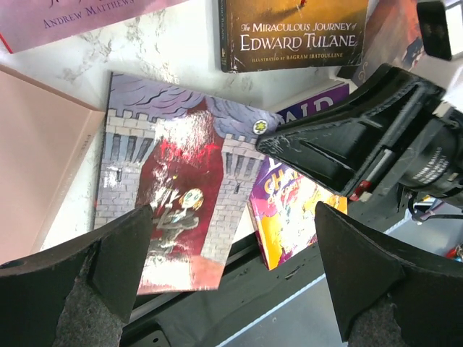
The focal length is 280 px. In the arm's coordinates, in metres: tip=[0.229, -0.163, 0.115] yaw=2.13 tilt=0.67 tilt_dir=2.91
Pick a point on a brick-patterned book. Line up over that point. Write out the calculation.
Brick-patterned book: at (181, 155)
Spot straight below the gripper: (174, 154)
Gap right in the picture ≈ 0.005 m
Gap up in the picture ≈ -0.001 m
Picture right, in the arm's axes = (cos(yaw), sin(yaw)) = (cos(2.13), sin(2.13)) = (-0.531, 0.848)
Picture up, in the arm's axes = (-sin(yaw), cos(yaw)) = (-0.848, -0.531)
Move = gap right * picture right + gap up * picture up = 0.005 * (-0.531, 0.848) + (-0.001) * (-0.848, -0.531) = (-0.002, 0.005) m
Target = tip + move = (0.229, -0.163) + (-0.002, 0.005) = (0.227, -0.158) m
Distance to move = sqrt((-0.002)^2 + 0.005^2) = 0.005 m
Lined up before the move (within 0.02 m)? 0.005 < 0.02, so yes
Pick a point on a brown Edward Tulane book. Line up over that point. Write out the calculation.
Brown Edward Tulane book: at (269, 34)
Spot straight below the gripper: (174, 154)
Gap right in the picture ≈ 0.082 m
Gap up in the picture ≈ 0.087 m
Picture right, in the arm's axes = (cos(yaw), sin(yaw)) = (cos(2.13), sin(2.13)) = (-0.531, 0.848)
Picture up, in the arm's axes = (-sin(yaw), cos(yaw)) = (-0.848, -0.531)
Move = gap right * picture right + gap up * picture up = 0.082 * (-0.531, 0.848) + 0.087 * (-0.848, -0.531) = (-0.117, 0.023) m
Target = tip + move = (0.229, -0.163) + (-0.117, 0.023) = (0.112, -0.140) m
Distance to move = sqrt((-0.117)^2 + 0.023^2) = 0.119 m
Lined up before the move (within 0.02 m)? 0.119 >= 0.02, so no
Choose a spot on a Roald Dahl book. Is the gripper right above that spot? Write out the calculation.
Roald Dahl book: at (283, 200)
Spot straight below the gripper: (174, 154)
Gap right in the picture ≈ 0.116 m
Gap up in the picture ≈ -0.075 m
Picture right, in the arm's axes = (cos(yaw), sin(yaw)) = (cos(2.13), sin(2.13)) = (-0.531, 0.848)
Picture up, in the arm's axes = (-sin(yaw), cos(yaw)) = (-0.848, -0.531)
Move = gap right * picture right + gap up * picture up = 0.116 * (-0.531, 0.848) + (-0.075) * (-0.848, -0.531) = (0.002, 0.138) m
Target = tip + move = (0.229, -0.163) + (0.002, 0.138) = (0.231, -0.025) m
Distance to move = sqrt(0.002^2 + 0.138^2) = 0.138 m
Lined up (within 0.02 m)? 0.138 >= 0.02, so no
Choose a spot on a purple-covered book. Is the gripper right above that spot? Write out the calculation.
Purple-covered book: at (34, 23)
Spot straight below the gripper: (174, 154)
Gap right in the picture ≈ -0.072 m
Gap up in the picture ≈ 0.091 m
Picture right, in the arm's axes = (cos(yaw), sin(yaw)) = (cos(2.13), sin(2.13)) = (-0.531, 0.848)
Picture up, in the arm's axes = (-sin(yaw), cos(yaw)) = (-0.848, -0.531)
Move = gap right * picture right + gap up * picture up = -0.072 * (-0.531, 0.848) + 0.091 * (-0.848, -0.531) = (-0.039, -0.109) m
Target = tip + move = (0.229, -0.163) + (-0.039, -0.109) = (0.190, -0.272) m
Distance to move = sqrt((-0.039)^2 + (-0.109)^2) = 0.116 m
Lined up (within 0.02 m)? 0.116 >= 0.02, so no
